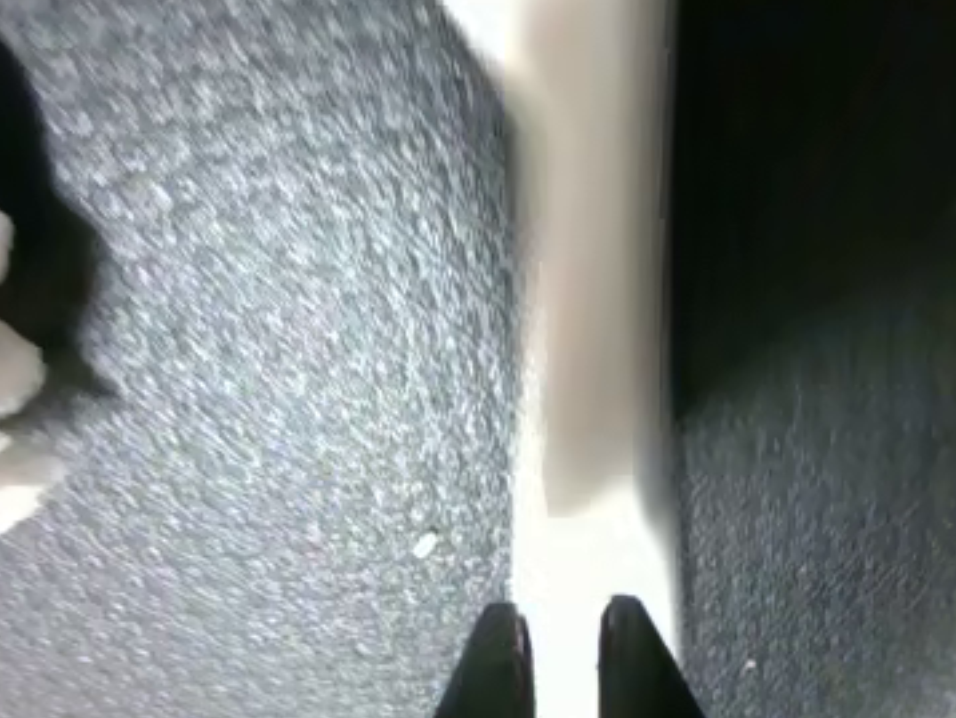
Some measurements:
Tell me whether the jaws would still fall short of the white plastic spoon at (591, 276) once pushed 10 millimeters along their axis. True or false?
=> True.
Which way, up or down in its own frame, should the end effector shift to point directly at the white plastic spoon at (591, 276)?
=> Up.
